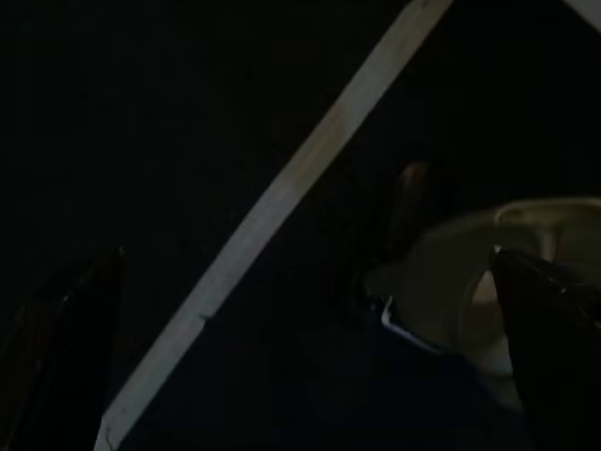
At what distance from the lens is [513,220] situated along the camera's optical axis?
337mm

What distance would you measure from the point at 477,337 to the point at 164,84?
0.46 metres

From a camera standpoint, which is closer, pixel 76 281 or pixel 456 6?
pixel 76 281

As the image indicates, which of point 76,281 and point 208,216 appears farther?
point 208,216

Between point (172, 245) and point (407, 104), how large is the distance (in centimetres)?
29.0

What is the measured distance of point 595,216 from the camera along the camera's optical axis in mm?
312

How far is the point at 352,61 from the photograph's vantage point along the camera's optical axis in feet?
2.08

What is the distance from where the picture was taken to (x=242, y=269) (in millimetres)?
683

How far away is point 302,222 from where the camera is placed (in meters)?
0.67

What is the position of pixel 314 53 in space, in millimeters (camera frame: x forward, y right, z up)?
(631, 14, 176)

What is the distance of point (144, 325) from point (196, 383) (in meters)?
0.09

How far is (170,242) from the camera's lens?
2.171 ft

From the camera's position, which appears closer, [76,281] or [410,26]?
[76,281]

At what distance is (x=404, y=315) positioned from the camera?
1.540 ft

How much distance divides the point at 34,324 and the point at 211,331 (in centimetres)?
63.0

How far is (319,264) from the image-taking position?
68.4 centimetres

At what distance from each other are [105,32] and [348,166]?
28.7 cm

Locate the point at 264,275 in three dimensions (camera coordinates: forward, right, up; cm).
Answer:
(68.6, -4.0, -5.5)

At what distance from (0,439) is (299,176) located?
0.60 m

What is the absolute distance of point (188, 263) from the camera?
67.0 cm

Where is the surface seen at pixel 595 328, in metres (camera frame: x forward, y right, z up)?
(0.083, 0.039, -0.013)
